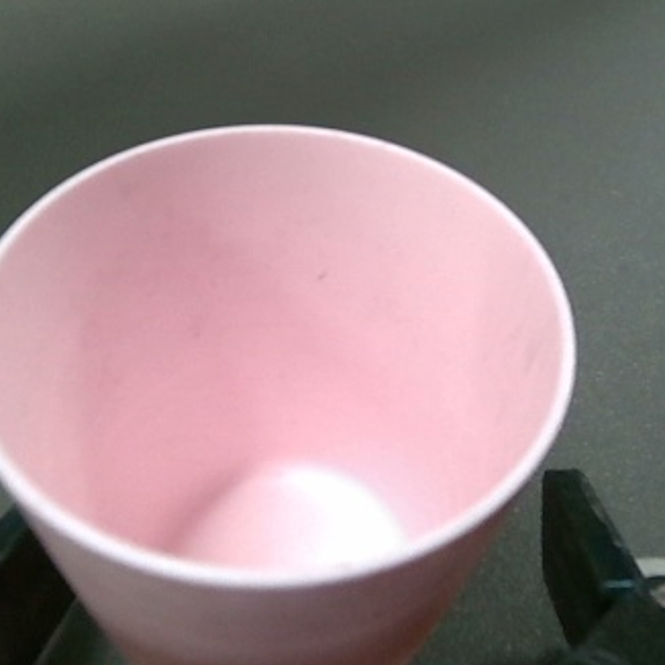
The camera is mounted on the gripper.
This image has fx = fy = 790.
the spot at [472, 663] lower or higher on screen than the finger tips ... lower
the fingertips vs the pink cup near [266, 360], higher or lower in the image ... lower
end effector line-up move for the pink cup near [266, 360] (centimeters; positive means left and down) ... [+0.8, -3.8]
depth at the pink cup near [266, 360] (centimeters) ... 14.9
